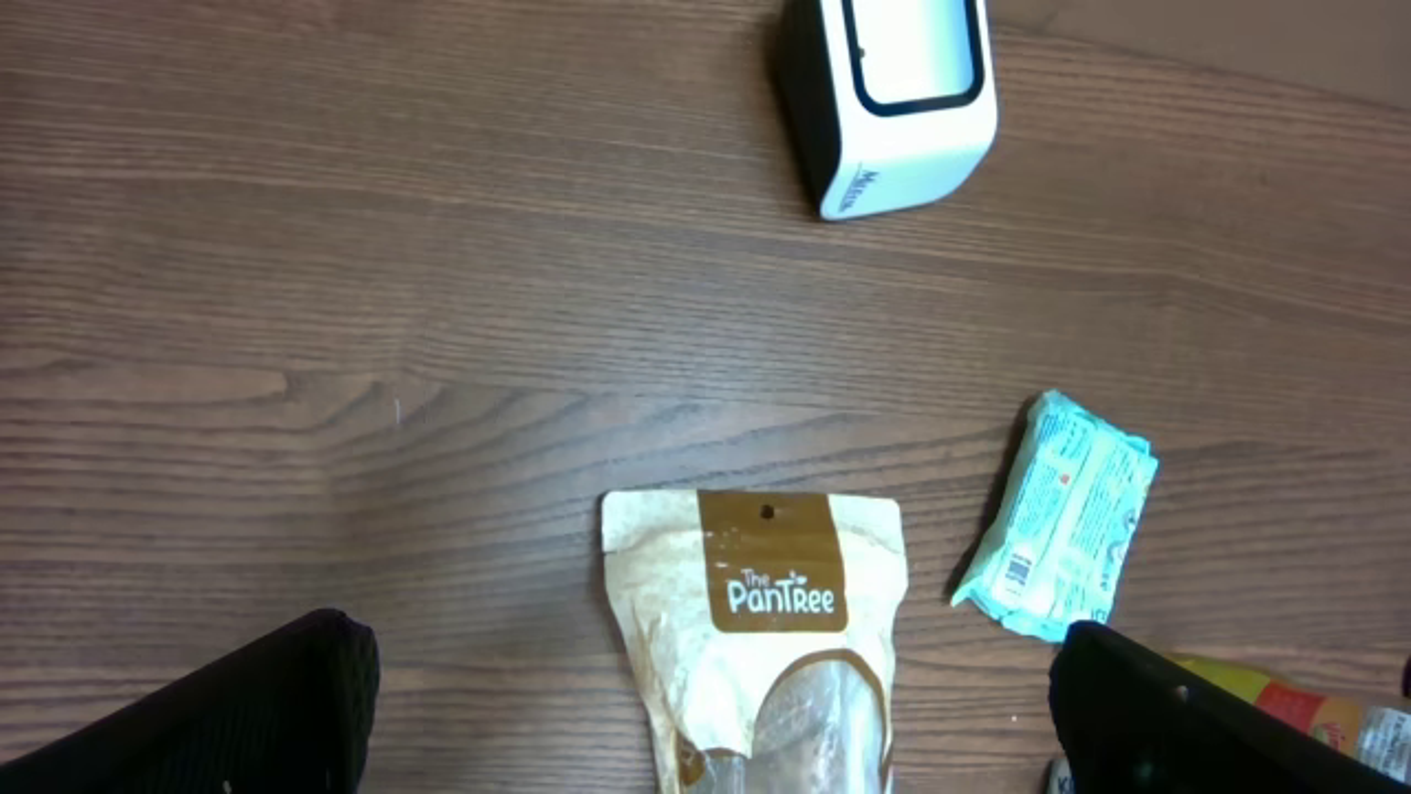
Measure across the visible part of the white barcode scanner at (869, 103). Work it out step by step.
True size ≈ 10.3 cm
Edges: (787, 113), (995, 88)
Apparent size = sqrt((995 - 787)^2 + (113 - 88)^2) = 209 px
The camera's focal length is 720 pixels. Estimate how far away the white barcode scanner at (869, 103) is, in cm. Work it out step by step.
Depth = focal length * true size / apparent size = 720 * 10.3 / 209 = 35.5 cm
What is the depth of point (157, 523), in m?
0.291
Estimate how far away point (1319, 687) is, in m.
0.415
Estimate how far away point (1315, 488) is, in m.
0.440
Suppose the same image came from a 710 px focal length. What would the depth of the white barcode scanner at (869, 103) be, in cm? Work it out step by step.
Depth = focal length * true size / apparent size = 710 * 10.3 / 209 = 35.0 cm
